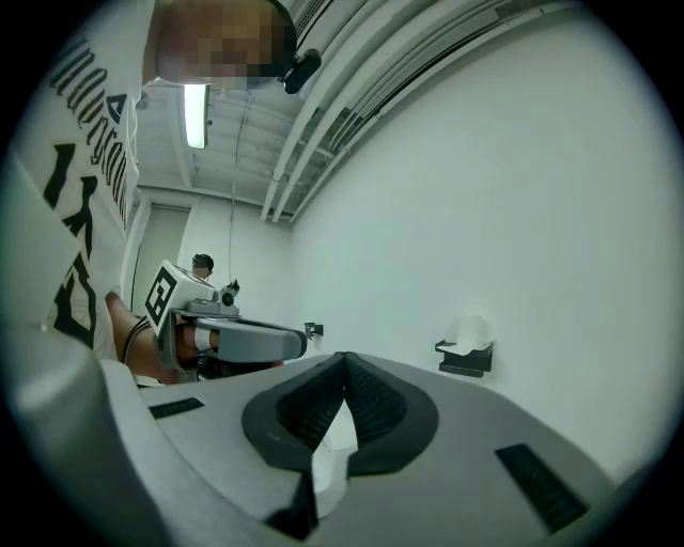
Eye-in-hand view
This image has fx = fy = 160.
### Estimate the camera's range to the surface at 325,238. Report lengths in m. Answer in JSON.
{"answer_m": 1.425}

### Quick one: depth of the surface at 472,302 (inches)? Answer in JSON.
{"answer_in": 17.7}

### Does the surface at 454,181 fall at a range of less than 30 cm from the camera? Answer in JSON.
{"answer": false}

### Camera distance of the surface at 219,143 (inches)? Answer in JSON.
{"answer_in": 47.6}

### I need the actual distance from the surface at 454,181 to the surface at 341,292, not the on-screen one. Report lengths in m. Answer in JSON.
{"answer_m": 0.906}

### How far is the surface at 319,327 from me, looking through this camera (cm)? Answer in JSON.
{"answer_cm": 128.4}

